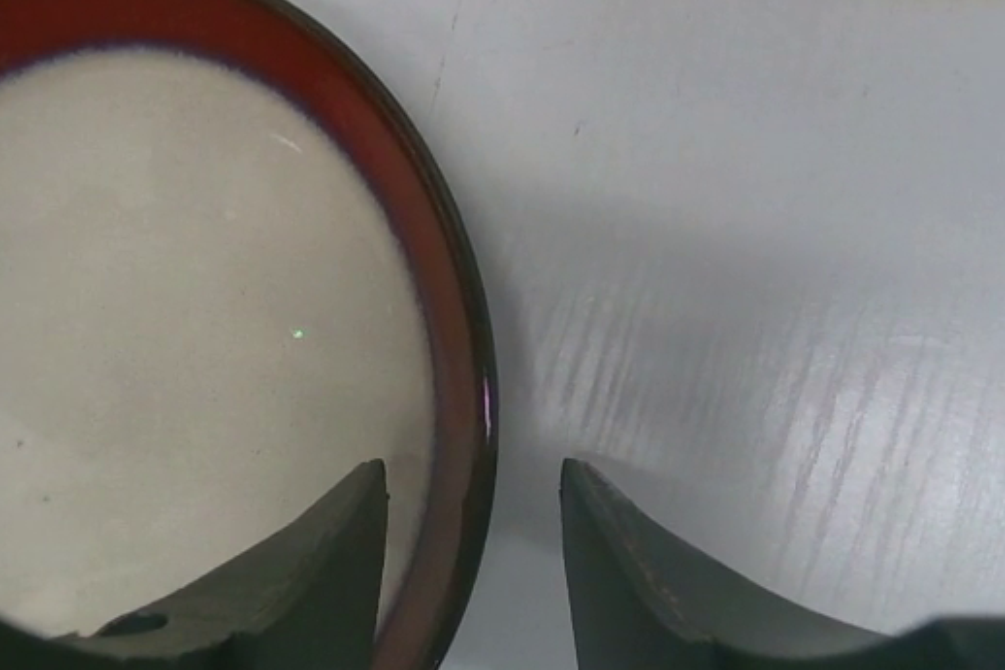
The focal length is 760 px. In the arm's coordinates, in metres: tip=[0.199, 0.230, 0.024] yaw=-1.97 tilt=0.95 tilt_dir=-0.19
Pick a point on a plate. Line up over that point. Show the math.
Plate: pixel (169, 284)
Spot straight below the gripper: (477, 478)
Gap right in the picture ≈ -0.075 m
Gap up in the picture ≈ 0.043 m
Picture right, in the arm's axes = (cos(yaw), sin(yaw)) = (cos(-1.97), sin(-1.97)) = (-0.389, -0.921)
Picture up, in the arm's axes = (-sin(yaw), cos(yaw)) = (0.921, -0.389)
Move = gap right × picture right + gap up × picture up = -0.075 × (-0.389, -0.921) + 0.043 × (0.921, -0.389) = (0.069, 0.052) m
Target = tip + move = (0.199, 0.230) + (0.069, 0.052) = (0.268, 0.282) m
Distance to move = √(0.069² + 0.052²) = 0.086 m
Lined up before moving (within 0.02 m)? 0.086 ≥ 0.02, so no
